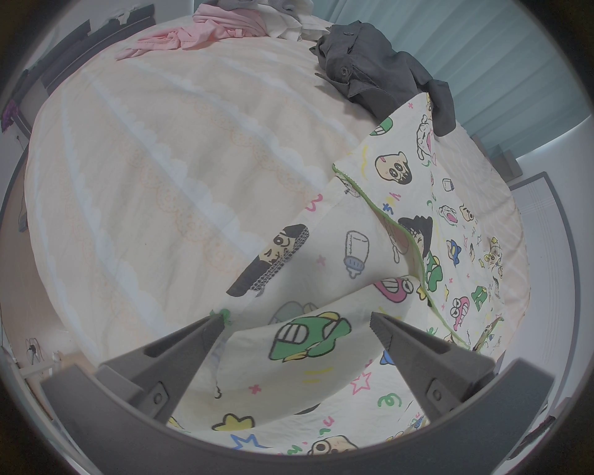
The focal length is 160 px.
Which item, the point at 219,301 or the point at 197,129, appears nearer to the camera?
the point at 219,301

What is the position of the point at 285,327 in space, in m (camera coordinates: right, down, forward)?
(-0.007, 0.055, 0.091)

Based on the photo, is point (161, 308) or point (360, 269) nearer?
point (161, 308)

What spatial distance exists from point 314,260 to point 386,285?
6.2 cm

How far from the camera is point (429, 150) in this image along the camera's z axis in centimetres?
14.4

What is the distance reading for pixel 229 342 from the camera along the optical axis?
0.09 m

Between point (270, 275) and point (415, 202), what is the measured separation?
5.71 inches

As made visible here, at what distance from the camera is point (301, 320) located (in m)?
0.09

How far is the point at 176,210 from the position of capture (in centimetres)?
9.0

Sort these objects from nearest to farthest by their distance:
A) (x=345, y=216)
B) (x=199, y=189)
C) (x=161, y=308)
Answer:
(x=161, y=308)
(x=199, y=189)
(x=345, y=216)

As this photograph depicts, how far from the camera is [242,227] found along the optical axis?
0.10m

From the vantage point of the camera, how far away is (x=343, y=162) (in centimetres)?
13.4

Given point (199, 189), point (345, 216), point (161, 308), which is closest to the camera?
point (161, 308)

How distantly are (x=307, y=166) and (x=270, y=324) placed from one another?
0.12 meters

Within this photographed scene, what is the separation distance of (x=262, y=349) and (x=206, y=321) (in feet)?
0.12

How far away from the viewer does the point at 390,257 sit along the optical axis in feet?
0.42

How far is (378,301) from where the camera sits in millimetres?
103

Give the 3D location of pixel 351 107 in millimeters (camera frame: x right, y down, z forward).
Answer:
(72, -172, 170)

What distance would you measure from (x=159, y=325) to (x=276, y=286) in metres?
0.08

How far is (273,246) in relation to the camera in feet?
0.34

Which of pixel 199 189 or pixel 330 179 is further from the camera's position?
pixel 330 179

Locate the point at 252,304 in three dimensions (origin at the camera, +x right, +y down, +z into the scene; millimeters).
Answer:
(-27, 41, 92)

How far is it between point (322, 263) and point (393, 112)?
18.3cm
